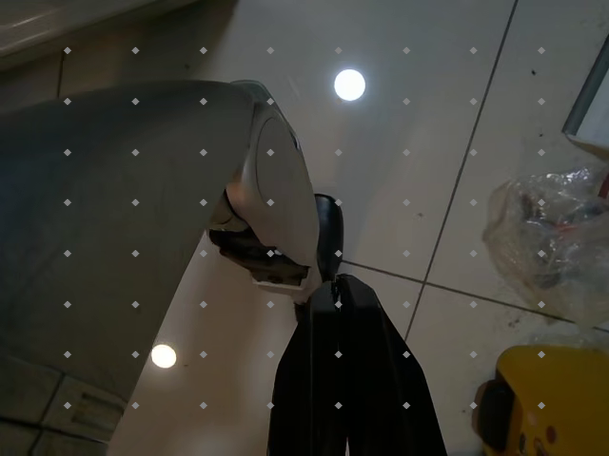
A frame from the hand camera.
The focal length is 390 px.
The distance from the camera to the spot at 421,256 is 56.3 cm.
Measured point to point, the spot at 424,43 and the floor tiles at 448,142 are 13.9 cm apart.
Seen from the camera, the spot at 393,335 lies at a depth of 7.8 cm.
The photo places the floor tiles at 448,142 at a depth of 53.7 cm.
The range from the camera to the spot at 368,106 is 53.8 cm.
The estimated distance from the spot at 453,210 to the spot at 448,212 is 0.7 cm.
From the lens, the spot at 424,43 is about 52.3 cm away.
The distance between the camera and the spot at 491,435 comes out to 55.2 cm.
